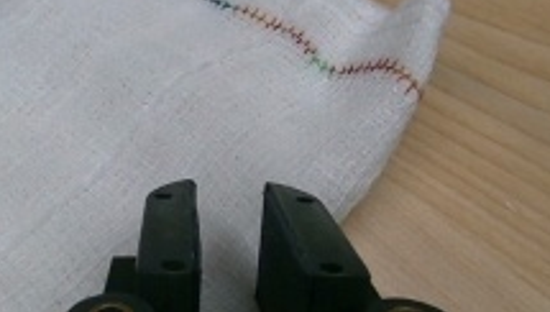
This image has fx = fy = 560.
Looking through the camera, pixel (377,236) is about 12.5 cm away.
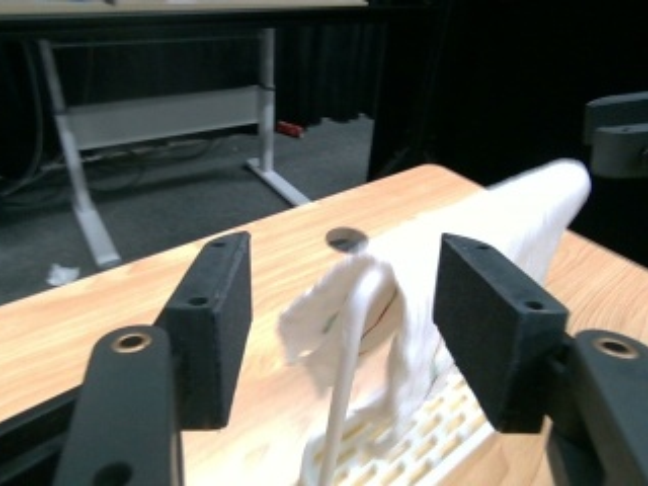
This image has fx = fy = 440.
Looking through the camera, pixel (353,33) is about 234.7 cm away.
